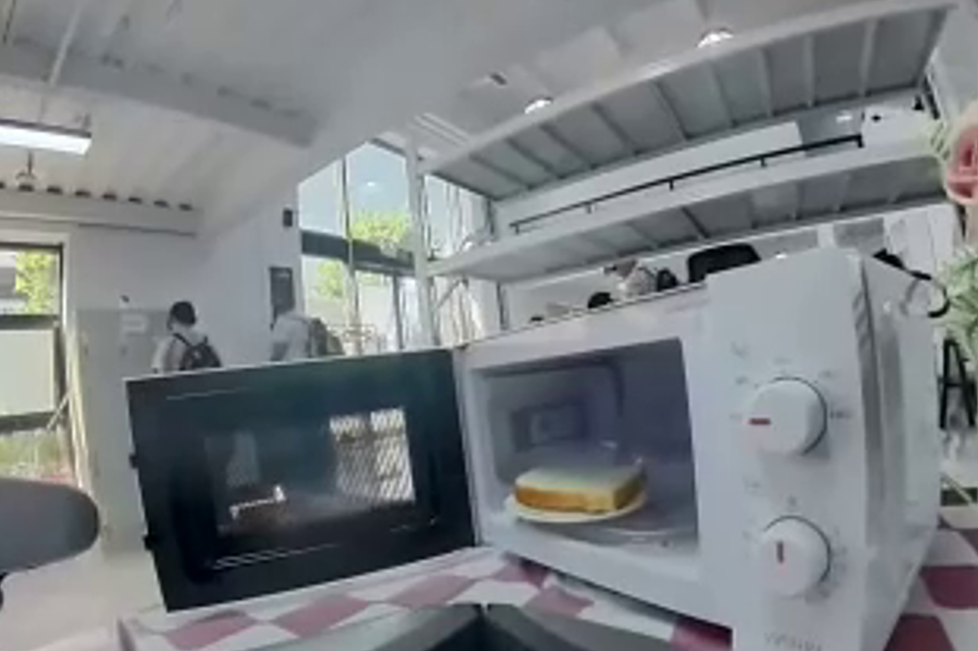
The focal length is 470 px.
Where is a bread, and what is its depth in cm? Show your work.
Pixel: (595, 492)
Opposite edges: (514, 492), (643, 488)
Size in the image = √((643 - 514)² + (492 - 488)²) = 129 px
True size ≈ 13.6 cm
Distance = focal length × true size / size in the image = 470 × 13.6 / 129 = 49.6 cm
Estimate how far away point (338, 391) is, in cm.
48.9
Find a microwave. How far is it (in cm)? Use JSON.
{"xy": [768, 397], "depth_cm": 21.8}
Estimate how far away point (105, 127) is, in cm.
239.9
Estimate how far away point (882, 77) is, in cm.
119.1
